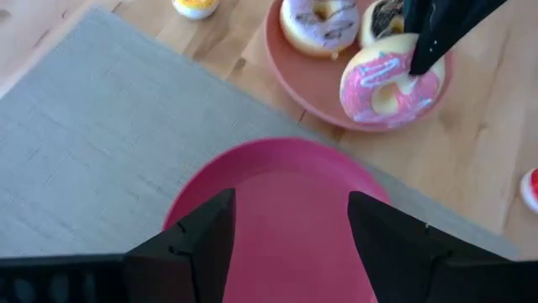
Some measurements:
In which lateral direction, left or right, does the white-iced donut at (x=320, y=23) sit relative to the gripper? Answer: right
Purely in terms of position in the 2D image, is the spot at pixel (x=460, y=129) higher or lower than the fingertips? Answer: higher
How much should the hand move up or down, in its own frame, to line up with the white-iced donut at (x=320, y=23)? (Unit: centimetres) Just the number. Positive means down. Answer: -8.5
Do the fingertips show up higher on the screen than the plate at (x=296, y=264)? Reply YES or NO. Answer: YES
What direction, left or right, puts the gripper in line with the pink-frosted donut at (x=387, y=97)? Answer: right
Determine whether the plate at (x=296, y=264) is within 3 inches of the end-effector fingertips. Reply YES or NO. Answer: NO
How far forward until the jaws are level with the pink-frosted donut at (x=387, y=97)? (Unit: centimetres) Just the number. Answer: 13.8
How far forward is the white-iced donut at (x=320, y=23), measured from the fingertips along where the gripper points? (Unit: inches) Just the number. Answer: 7.9
